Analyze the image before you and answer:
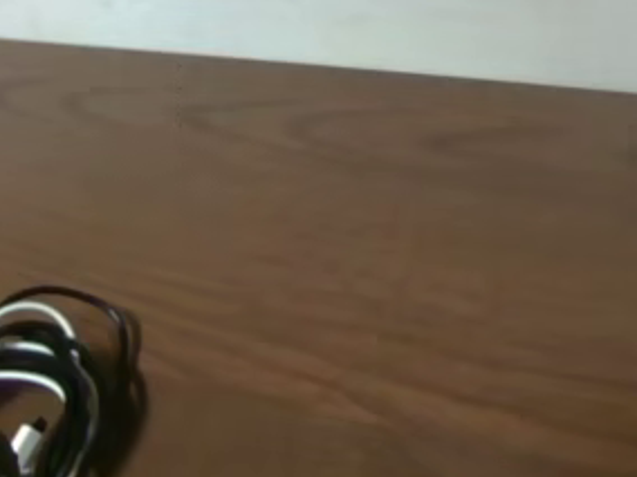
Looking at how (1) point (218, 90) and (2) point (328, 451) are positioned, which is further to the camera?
(1) point (218, 90)

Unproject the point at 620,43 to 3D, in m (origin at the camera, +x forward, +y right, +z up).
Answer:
(0.515, 0.220, 0.142)

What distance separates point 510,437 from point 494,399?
2.0cm

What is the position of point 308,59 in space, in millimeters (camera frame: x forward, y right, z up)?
(615, -7, 151)

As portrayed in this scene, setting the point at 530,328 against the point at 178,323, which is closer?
the point at 530,328

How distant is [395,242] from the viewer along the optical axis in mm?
411

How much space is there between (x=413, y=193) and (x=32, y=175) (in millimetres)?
260

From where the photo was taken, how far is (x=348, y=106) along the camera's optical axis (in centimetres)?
54.7

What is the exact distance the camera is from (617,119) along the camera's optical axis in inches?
19.50

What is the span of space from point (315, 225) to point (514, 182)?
12.8 cm

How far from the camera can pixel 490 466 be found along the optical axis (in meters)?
0.287

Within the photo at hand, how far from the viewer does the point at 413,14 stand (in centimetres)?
55.9

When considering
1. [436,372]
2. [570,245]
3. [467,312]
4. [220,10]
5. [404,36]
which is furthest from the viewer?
[220,10]

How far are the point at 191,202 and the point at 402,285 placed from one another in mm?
156

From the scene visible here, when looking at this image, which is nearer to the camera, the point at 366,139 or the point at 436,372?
the point at 436,372

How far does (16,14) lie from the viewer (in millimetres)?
703

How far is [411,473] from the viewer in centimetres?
29.0

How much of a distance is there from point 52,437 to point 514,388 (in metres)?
0.194

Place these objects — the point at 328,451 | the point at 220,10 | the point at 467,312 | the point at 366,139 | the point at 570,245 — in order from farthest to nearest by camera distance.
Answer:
the point at 220,10 > the point at 366,139 > the point at 570,245 > the point at 467,312 > the point at 328,451

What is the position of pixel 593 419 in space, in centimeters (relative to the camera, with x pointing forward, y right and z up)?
(29.9, 11.6, -7.7)

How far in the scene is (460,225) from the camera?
1.366 ft

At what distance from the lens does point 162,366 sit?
35.2 centimetres

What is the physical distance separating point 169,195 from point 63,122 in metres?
0.151
